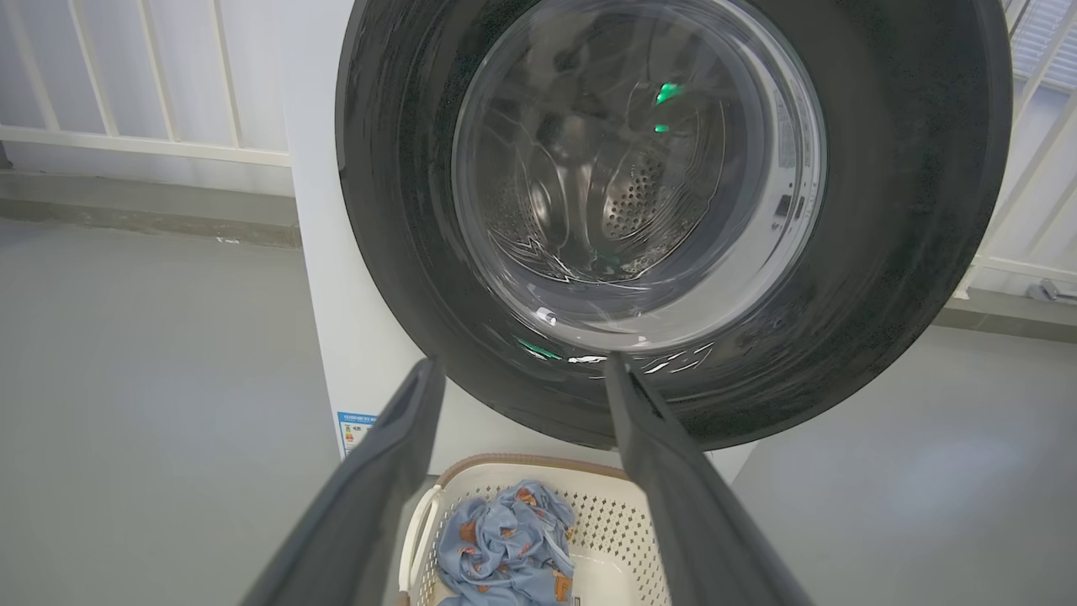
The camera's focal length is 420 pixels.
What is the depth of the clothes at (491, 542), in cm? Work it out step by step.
Physical size ≈ 13.9 cm
Endpoints: (437, 542), (567, 542)
Size in pixels = 567 − 437 = 130 px
Distance from the camera = focal length × physical size ÷ size in pixels = 420 × 13.9 ÷ 130 = 44.9 cm
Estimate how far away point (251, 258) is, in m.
1.07
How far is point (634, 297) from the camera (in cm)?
46.2
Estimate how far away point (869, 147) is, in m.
0.31
